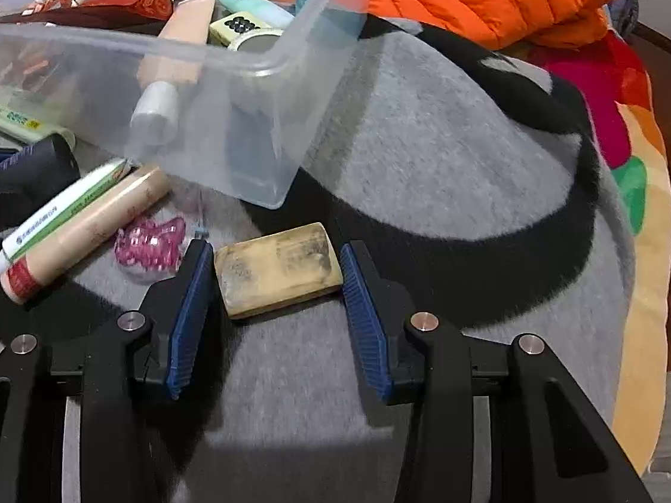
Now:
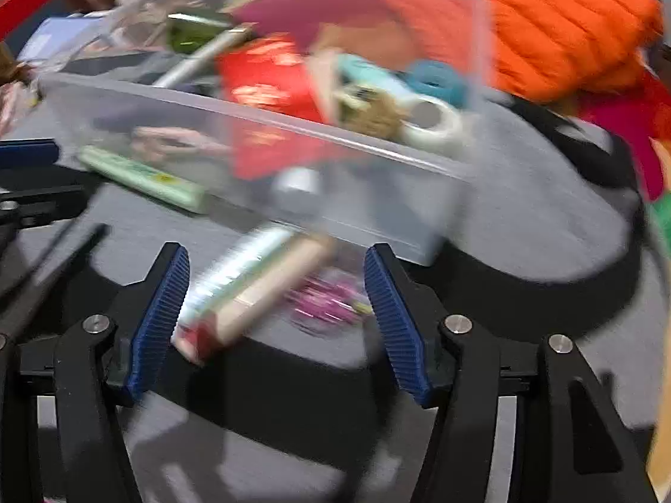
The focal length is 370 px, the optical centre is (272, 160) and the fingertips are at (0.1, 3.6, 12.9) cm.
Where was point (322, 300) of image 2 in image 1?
[146, 240]
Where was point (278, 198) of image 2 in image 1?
[130, 135]
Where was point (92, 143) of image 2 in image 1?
out of view
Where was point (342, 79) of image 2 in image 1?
[223, 12]
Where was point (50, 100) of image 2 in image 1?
out of view
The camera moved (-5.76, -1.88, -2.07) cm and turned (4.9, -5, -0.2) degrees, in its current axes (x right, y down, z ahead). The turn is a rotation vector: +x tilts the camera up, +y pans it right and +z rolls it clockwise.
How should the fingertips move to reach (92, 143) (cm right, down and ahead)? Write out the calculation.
Same point in image 1: out of view, so can't triangulate
Estimated depth ≈ 23.7 cm
Right of the camera ≈ -12.6 cm
Down from the camera ≈ -1.2 cm
Offset = (right, down, depth) − fingertips = (-12.6, -1.2, 23.7) − (0.1, 3.6, 12.9) = (-12.7, -4.8, 10.8) cm
Is that point where the fingertips would close? no
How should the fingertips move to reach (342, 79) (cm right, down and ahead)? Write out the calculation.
Same point in image 1: (223, 12)
Lens distortion: small
With the camera's turn undone = (223, 12) rotated by (-4.9, 5, 0.2) degrees = (257, 48)
Parallax in x = 257 − 342 = -85 px
Pixels from centre = 257 − 272 = -15 px
Depth = (focal length × move right − pixels from centre × move ahead) ÷ parallax = (370 × (-5.76) − (-15) × (-2.07)) ÷ (-85) = (-2131.2 − 31.05) ÷ (-85) = -2162.25 ÷ (-85) = 25.4 cm
Right of the camera ≈ 5.0 cm
Down from the camera ≈ -5.8 cm
Offset = (right, down, depth) − fingertips = (5.0, -5.8, 25.4) − (0.1, 3.6, 12.9) = (4.9, -9.4, 12.5) cm
Is that point where the fingertips would close? no
